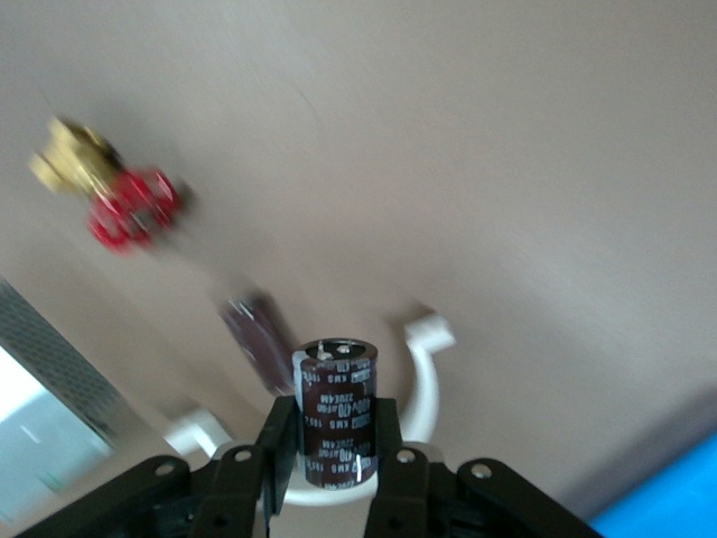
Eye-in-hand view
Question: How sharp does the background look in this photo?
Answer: Blurry, as if from motion

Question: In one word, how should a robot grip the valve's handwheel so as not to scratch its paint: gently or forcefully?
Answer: Gently

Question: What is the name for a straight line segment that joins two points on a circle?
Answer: It is called a chord.

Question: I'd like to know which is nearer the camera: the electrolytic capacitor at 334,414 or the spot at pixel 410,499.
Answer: The spot at pixel 410,499 is in front.

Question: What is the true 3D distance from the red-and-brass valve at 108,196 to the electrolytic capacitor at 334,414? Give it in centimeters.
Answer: Looks like 16.7 centimetres.

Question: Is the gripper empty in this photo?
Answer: No, it is holding a dark cylinder with pale printed markings.

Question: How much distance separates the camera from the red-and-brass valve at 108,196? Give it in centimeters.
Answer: 22.0 centimetres from the camera.

